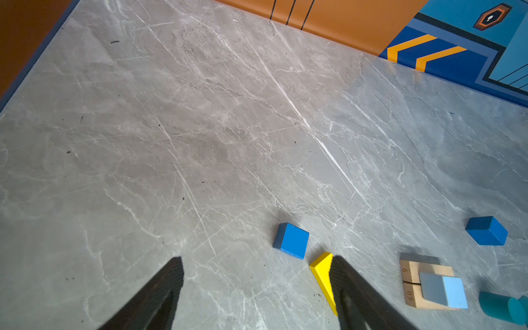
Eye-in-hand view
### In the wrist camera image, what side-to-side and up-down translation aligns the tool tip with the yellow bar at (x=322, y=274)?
0.082 meters to the right, 0.127 meters down.

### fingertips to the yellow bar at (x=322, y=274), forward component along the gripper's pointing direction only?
0.082 meters.

